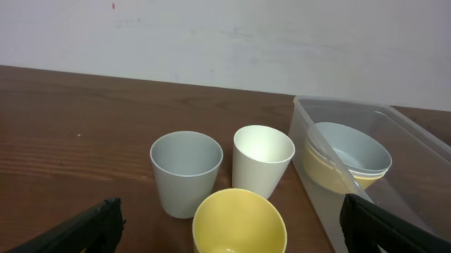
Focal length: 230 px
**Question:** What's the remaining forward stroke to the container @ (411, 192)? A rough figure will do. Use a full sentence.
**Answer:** Moving straight along its axis, the tool tip reaches the level of the container @ (411, 192) after 0.19 m.

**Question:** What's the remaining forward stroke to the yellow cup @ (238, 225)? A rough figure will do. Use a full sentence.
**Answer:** Moving straight along its axis, the tool tip reaches the level of the yellow cup @ (238, 225) after 0.09 m.

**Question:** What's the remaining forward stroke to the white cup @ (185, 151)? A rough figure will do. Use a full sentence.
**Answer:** Moving straight along its axis, the tool tip reaches the level of the white cup @ (185, 151) after 0.17 m.

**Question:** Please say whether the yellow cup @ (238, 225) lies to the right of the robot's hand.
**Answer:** Yes

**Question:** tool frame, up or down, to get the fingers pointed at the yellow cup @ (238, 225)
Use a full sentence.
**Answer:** In the gripper's own frame, the vertical direction toward the yellow cup @ (238, 225) is down.

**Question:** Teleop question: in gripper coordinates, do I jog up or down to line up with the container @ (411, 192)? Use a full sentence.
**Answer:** For pointing at the container @ (411, 192), the required vertical shift in the gripper frame is down.

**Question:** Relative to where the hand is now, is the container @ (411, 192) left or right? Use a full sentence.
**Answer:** The lateral correction needed for the container @ (411, 192) is to the right.

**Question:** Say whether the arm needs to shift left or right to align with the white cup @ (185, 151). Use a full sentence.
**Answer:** In this image, the white cup @ (185, 151) sits on the gripper's left.

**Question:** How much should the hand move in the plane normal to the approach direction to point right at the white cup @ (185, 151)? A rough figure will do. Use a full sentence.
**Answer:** The in-plane displacement from the gripper axis to the white cup @ (185, 151) amounts to 0.05 m to the left and 0.08 m down.

